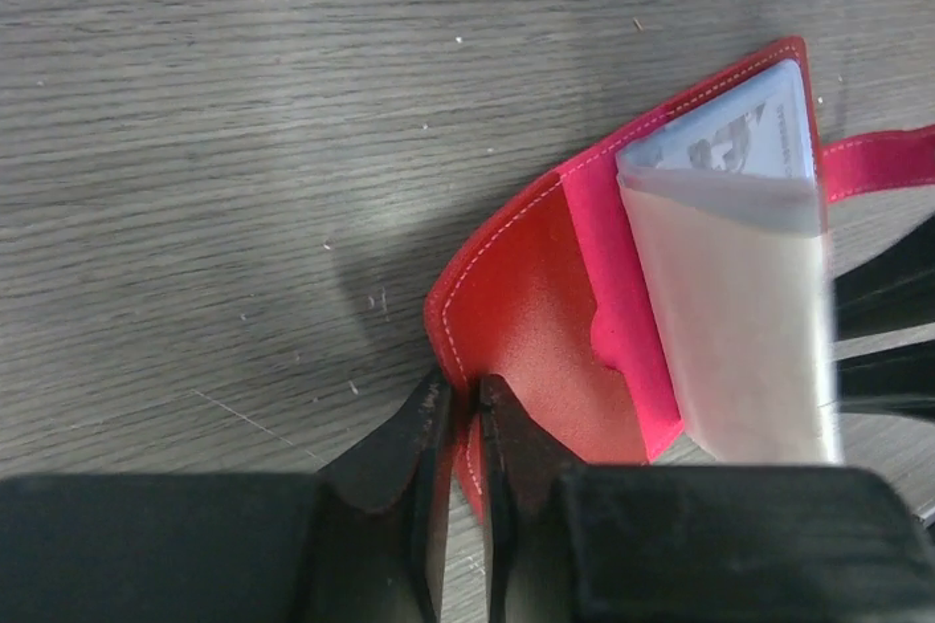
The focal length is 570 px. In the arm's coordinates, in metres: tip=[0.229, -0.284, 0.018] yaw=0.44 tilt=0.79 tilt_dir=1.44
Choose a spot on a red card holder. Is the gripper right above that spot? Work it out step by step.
Red card holder: at (537, 300)
Where the gripper would land: (455, 380)
Gap right in the image ≈ 0.019 m
Gap up in the image ≈ 0.022 m
Image right, in the arm's axes = (cos(yaw), sin(yaw)) = (cos(0.44), sin(0.44)) = (0.905, 0.426)
Image up, in the arm's axes = (-sin(yaw), cos(yaw)) = (-0.426, 0.905)
Move = gap right * image right + gap up * image up = 0.019 * (0.905, 0.426) + 0.022 * (-0.426, 0.905) = (0.008, 0.028) m
Goal = tip + move = (0.229, -0.284) + (0.008, 0.028) = (0.237, -0.256) m
Length of the move = sqrt(0.008^2 + 0.028^2) = 0.029 m
Lined up (within 0.02 m)? 0.029 >= 0.02, so no
